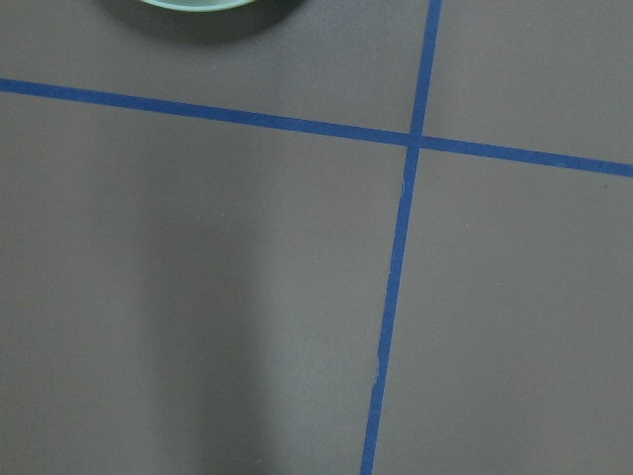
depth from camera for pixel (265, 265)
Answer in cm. Around 38.2 cm.
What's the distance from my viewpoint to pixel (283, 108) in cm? 37.2 cm or so.
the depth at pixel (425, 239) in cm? 38.4 cm.
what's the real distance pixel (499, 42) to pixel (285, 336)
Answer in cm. It comes to 30.2 cm.
